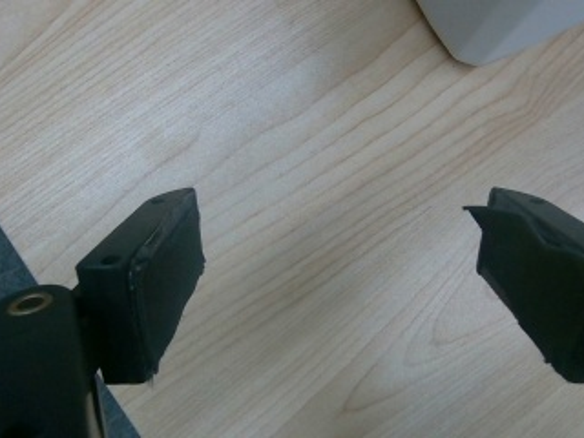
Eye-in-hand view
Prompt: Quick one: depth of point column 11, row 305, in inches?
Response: 2.8 in

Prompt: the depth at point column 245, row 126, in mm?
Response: 171 mm

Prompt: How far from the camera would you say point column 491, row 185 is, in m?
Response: 0.166 m

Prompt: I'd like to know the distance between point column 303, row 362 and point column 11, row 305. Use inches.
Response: 4.3 in

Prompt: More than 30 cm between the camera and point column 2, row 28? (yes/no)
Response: no

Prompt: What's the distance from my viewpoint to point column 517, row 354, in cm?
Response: 15.7 cm

